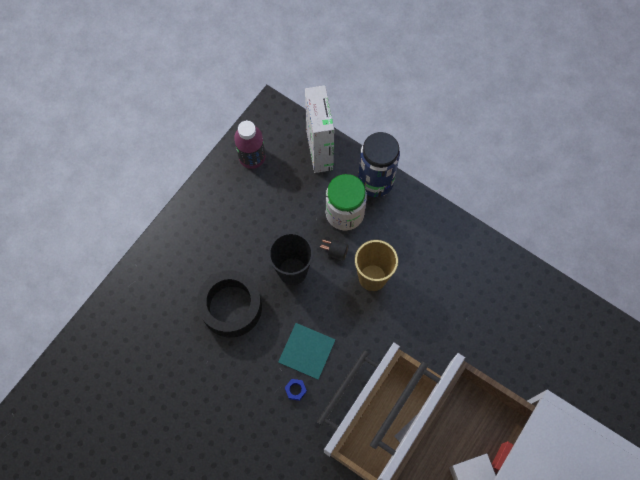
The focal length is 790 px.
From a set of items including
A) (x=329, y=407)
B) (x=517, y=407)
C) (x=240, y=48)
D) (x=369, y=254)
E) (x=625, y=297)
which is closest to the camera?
(x=517, y=407)

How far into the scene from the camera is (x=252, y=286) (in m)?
1.359

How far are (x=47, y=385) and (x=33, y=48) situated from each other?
1388 mm

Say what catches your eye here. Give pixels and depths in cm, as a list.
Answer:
- box [319, 128]: 132.7 cm
- bottle [249, 145]: 140.2 cm

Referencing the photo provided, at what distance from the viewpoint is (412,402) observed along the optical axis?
1325 millimetres

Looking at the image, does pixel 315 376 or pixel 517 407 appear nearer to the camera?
pixel 517 407

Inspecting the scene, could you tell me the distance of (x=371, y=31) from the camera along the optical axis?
2.410m

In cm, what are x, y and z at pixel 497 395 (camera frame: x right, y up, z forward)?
(25.6, -22.4, 114.2)

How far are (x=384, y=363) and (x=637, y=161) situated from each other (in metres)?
1.340

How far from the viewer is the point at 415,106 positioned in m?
2.326

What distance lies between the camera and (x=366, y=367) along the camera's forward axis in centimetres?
136.1

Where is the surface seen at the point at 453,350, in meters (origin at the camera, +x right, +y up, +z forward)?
(0.231, -0.191, 1.370)

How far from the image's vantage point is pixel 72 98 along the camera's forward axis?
7.669 feet

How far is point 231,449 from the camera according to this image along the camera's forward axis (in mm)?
1317

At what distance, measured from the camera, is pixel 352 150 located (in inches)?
58.87

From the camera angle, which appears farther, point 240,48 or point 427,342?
point 240,48

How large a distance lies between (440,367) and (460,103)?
1.167m

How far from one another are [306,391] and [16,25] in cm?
167.7
